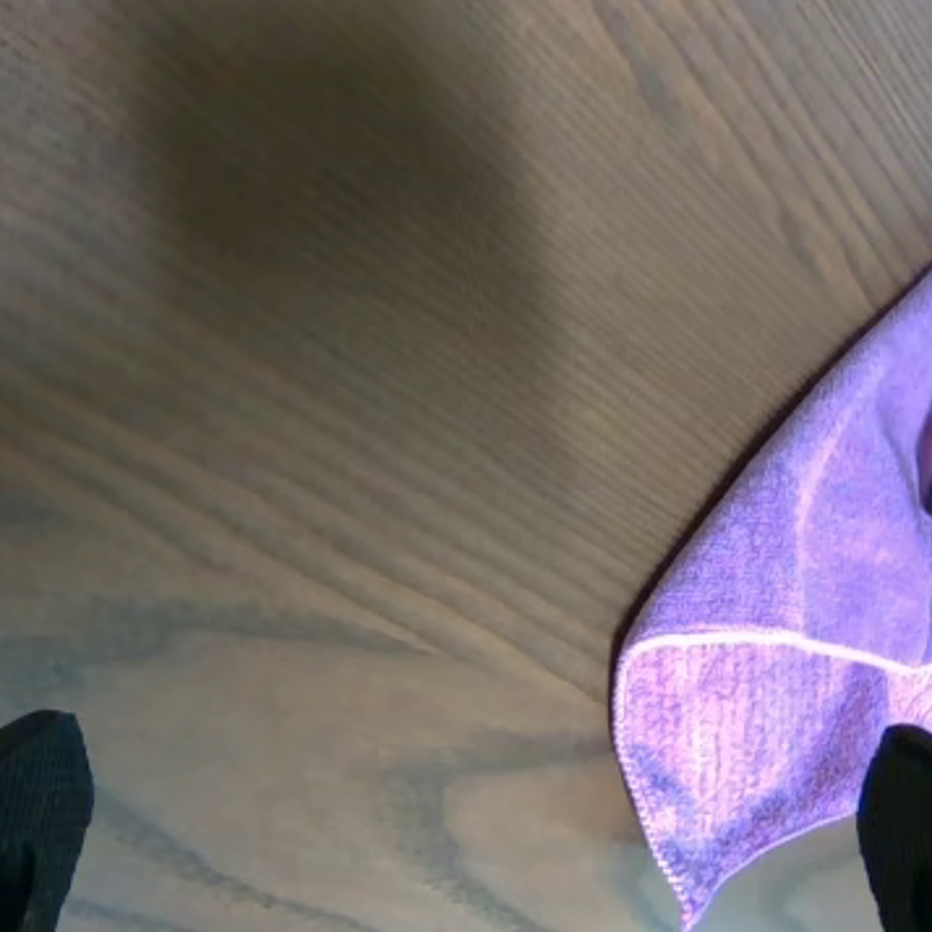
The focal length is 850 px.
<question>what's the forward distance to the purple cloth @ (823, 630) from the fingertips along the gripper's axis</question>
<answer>0.193 m</answer>
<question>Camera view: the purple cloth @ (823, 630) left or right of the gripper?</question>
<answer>right</answer>
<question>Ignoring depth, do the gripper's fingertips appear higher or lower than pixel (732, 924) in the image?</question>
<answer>higher</answer>
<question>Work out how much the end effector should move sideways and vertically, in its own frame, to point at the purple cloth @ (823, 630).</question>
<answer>right 0.136 m, then down 0.129 m</answer>
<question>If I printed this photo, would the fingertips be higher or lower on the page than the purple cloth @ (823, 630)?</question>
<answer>lower</answer>
